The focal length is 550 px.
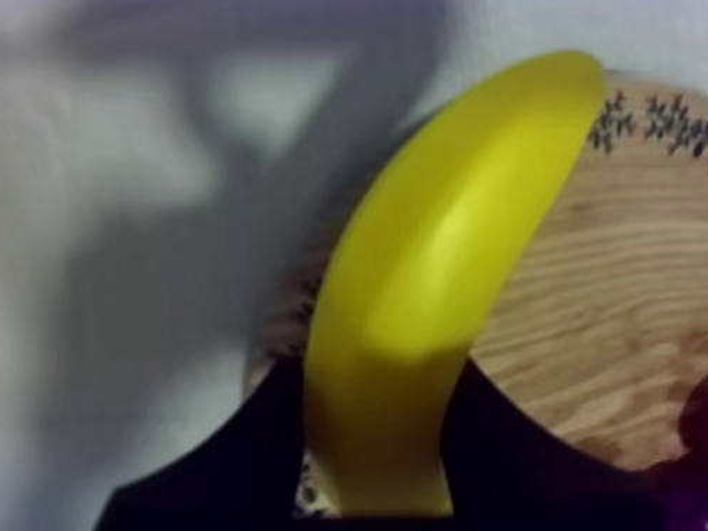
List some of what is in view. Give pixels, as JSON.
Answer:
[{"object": "banana", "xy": [434, 283]}]

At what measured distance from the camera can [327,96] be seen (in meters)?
0.206

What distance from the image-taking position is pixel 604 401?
0.779ft

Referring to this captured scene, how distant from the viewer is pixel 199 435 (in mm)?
242

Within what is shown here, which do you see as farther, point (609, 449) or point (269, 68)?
point (609, 449)

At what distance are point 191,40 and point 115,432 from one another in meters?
0.186

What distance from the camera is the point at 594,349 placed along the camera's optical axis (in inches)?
9.05

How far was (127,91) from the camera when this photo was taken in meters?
0.204

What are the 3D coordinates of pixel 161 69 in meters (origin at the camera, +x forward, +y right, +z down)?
(0.202, -0.078, -0.079)

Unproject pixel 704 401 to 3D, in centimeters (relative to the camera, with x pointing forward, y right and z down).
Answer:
(23.7, 18.3, 7.1)

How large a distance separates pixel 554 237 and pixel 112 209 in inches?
7.32

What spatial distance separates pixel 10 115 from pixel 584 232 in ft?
0.844

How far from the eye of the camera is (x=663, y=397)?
0.779 feet

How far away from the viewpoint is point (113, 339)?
23.1 cm

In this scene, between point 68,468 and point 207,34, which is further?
point 68,468

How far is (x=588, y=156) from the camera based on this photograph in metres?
0.199

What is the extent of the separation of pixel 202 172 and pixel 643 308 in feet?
0.662
